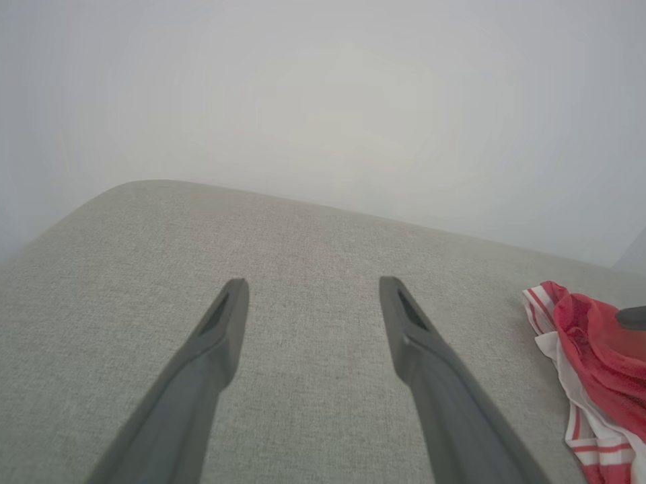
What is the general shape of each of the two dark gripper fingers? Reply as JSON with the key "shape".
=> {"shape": "long and tapered"}
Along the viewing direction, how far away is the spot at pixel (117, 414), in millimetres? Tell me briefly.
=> Roughly 189 mm from the viewpoint.
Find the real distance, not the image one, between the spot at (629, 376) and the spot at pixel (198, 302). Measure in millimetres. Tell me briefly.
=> Somewhere around 337 mm.
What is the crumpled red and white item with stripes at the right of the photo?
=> A piece of cloth
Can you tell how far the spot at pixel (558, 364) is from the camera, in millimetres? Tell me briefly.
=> Roughly 285 mm.
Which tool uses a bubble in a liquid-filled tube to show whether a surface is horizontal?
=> A spirit level
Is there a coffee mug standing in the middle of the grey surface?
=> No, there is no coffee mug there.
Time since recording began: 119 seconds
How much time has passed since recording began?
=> 119 seconds have passed since recording began.
